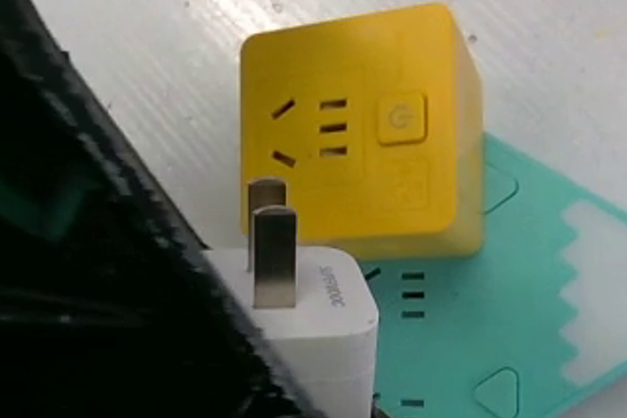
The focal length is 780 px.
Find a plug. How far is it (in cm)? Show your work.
Pixel: (361, 107)
Endpoints: (356, 19), (366, 259)
Size in the image = √((366 − 356)² + (259 − 19)²) = 240 px
True size ≈ 6.4 cm
Depth = focal length × true size / size in the image = 780 × 6.4 / 240 = 20.8 cm
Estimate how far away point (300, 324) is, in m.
0.114
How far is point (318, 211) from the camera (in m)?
0.207
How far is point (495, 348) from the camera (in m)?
0.244
